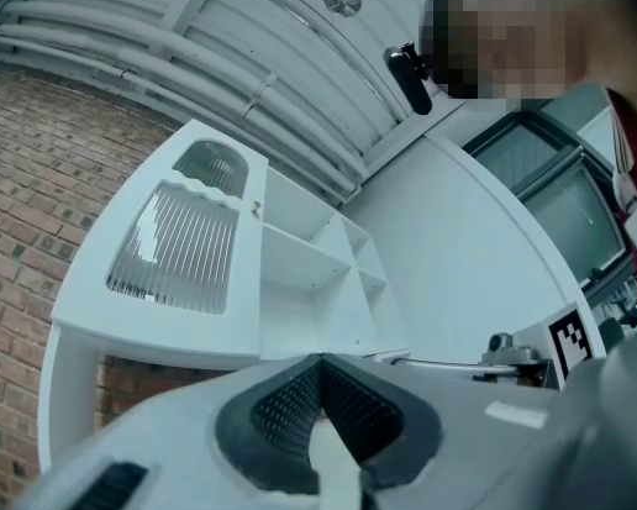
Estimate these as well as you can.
Give me the depth of the open shelves at (310, 255). Give it in mm. 607 millimetres
Give me the range from the camera to the point at (384, 264). Give it in mm. 1293 millimetres
The open shelves at (310, 255) is how far from the door at (179, 247)? Give it in mm. 394 millimetres
Give the depth of the door at (179, 247) relative to the camera. Give it in mm. 275 millimetres
Which is the closer of the two, the point at (184, 140) or the point at (325, 324)? The point at (184, 140)
Estimate how far from the lens the point at (440, 145) is. Give it in mm. 1212 millimetres
